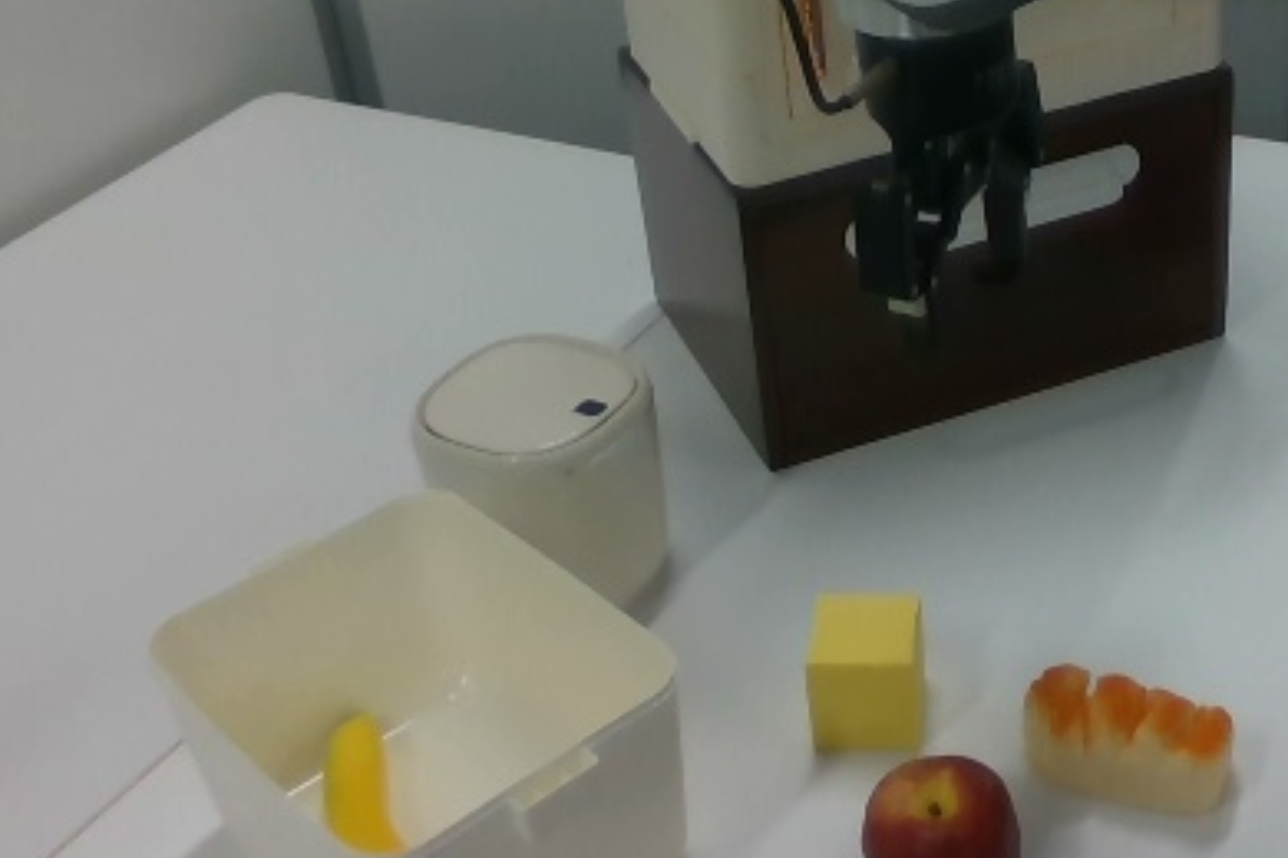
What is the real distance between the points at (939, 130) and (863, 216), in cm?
5.3
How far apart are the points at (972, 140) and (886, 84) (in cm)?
6.6
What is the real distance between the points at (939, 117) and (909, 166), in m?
0.03
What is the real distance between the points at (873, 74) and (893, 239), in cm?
7.7
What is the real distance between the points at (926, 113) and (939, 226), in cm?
5.9
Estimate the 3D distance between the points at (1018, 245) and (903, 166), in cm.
12.7
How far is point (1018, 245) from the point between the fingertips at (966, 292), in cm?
4.4
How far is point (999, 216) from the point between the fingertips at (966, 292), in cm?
4.8
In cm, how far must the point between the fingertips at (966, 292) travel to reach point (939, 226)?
7.8
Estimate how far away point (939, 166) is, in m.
0.95
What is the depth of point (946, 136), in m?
0.95
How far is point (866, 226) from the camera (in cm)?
94.2
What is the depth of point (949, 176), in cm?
96.2
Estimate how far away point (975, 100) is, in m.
0.93
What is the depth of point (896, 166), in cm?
94.9
